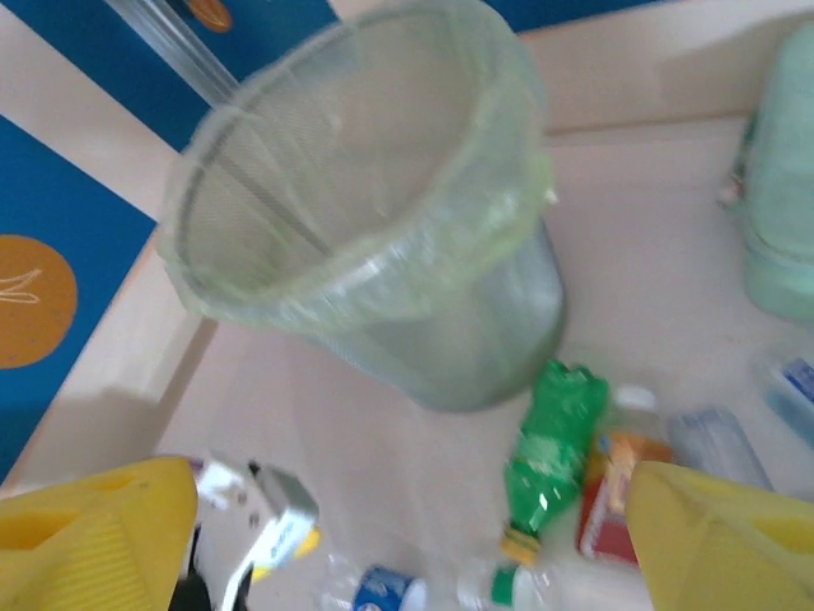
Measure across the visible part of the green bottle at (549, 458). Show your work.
Actual span ~ 16.0 cm
Edge pixels: (514, 559), (582, 367)
Apparent span = sqrt((582 - 514)**2 + (559 - 367)**2) = 204 px
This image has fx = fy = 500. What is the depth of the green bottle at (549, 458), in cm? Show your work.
Distance from the camera = focal length * actual span / apparent span = 500 * 16.0 / 204 = 39.2 cm
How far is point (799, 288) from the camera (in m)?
0.359
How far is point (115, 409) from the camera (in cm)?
71.5
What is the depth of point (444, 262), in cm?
25.6
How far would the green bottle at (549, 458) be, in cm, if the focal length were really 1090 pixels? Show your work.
Distance from the camera = focal length * actual span / apparent span = 1090 * 16.0 / 204 = 85.5 cm
